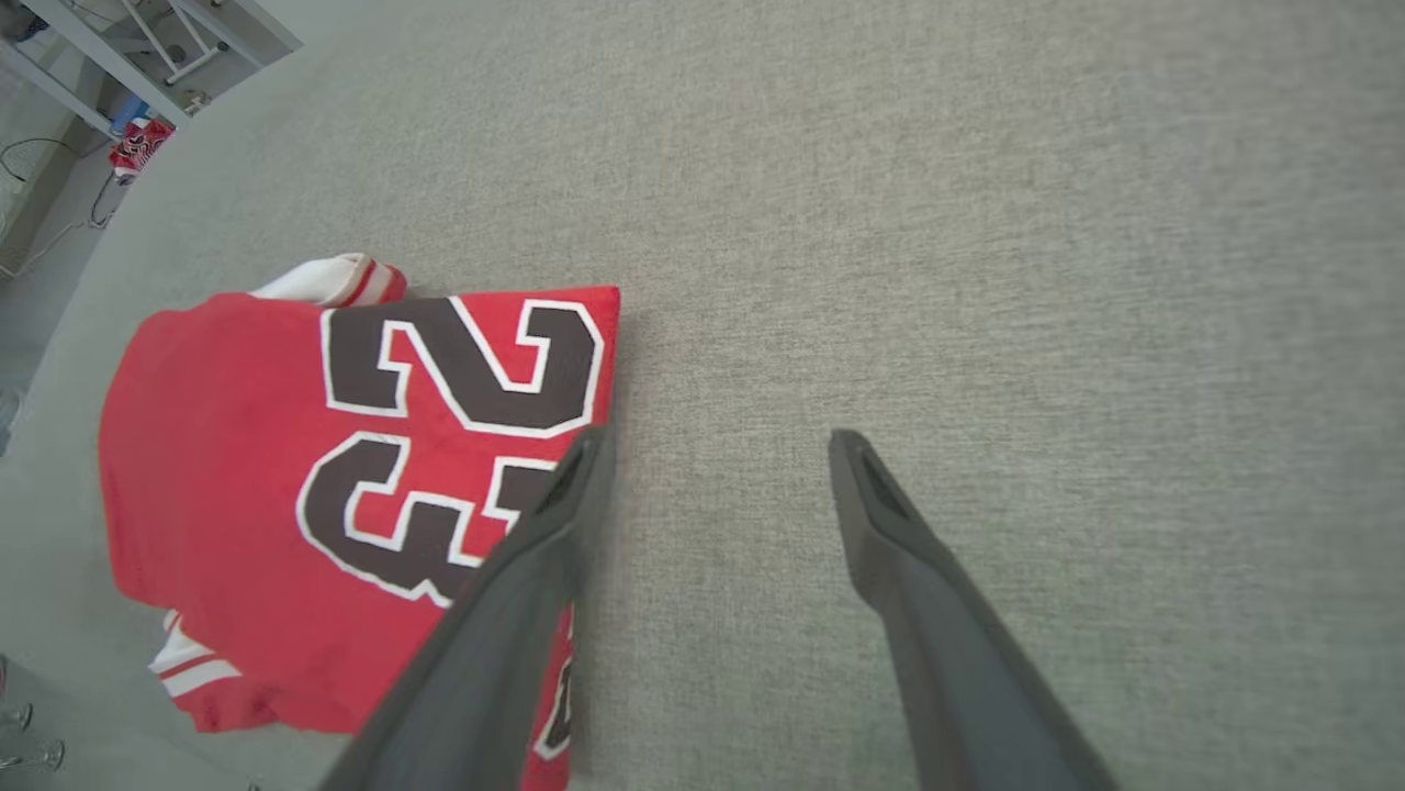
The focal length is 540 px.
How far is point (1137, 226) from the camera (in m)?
0.129
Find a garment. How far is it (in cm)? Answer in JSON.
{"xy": [334, 441], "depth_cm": 15.7}
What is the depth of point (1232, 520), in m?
0.108
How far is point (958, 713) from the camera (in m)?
0.058
